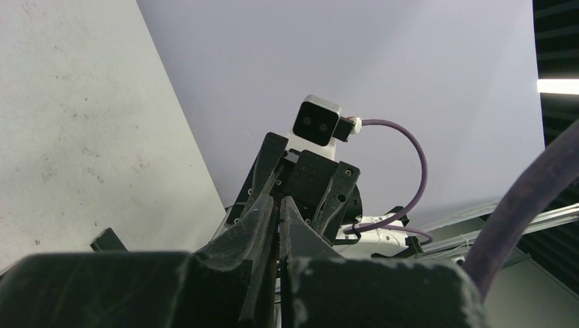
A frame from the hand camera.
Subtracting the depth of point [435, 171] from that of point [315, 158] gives -22.7 in.
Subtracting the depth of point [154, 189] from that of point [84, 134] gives -4.7 in.
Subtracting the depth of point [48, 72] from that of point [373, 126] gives 17.1 in.
